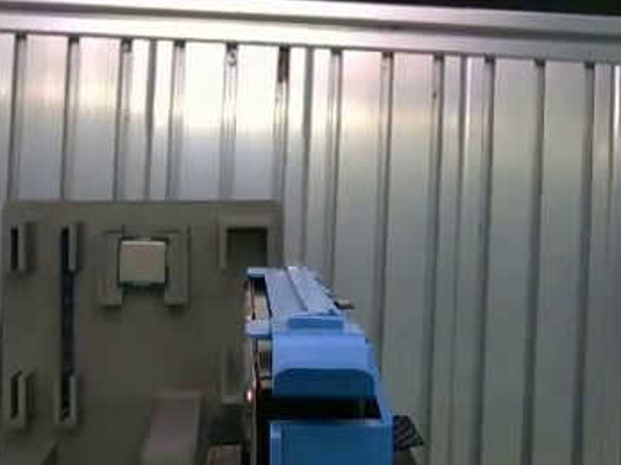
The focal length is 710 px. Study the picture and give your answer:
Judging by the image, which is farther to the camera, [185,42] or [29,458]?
[185,42]

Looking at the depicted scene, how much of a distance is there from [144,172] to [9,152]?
102mm

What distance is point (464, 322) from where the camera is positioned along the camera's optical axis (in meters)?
0.562

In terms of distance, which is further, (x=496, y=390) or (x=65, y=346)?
(x=496, y=390)

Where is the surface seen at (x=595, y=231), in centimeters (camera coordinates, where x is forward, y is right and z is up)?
(57.1, 22.1, 0.2)

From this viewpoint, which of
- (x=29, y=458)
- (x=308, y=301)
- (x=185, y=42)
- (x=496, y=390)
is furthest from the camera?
(x=496, y=390)

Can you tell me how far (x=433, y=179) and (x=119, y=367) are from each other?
0.277 m

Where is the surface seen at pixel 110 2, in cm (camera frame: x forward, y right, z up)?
(51.7, -15.2, 17.4)

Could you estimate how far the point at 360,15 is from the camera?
539 mm

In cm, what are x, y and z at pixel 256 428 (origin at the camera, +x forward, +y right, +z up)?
(12.7, -1.0, -3.4)

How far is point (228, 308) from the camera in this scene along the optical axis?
0.529 metres

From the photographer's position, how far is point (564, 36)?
21.94 inches

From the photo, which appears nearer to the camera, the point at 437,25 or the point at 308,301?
the point at 308,301

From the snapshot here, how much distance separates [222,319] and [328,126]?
16.6 centimetres

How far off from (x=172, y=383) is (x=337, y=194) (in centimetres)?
18.8

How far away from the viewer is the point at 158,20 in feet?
1.720

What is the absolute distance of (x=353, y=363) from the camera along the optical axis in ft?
0.409

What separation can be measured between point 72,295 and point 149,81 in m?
0.170

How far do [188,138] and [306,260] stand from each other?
129mm

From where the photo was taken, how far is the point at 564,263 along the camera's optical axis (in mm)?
569

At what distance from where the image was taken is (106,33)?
1.705 ft

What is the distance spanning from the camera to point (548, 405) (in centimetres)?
57.3

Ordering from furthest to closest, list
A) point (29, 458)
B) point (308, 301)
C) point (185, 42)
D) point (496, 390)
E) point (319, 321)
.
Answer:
point (496, 390) > point (185, 42) > point (29, 458) > point (308, 301) > point (319, 321)
